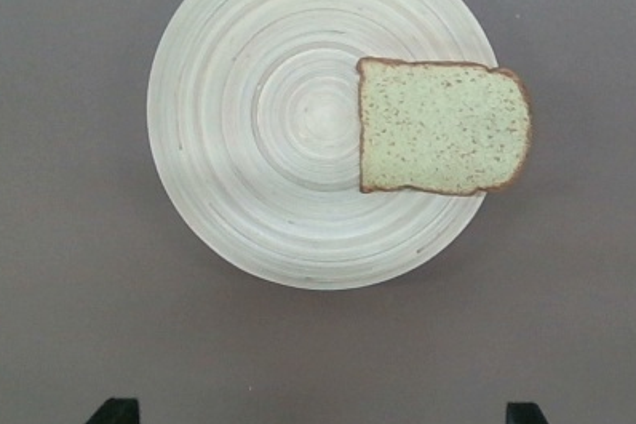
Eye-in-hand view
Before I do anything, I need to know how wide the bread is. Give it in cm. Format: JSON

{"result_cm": 14}

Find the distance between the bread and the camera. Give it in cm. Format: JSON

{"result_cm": 51}

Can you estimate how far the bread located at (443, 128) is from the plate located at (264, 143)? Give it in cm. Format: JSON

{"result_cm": 16}

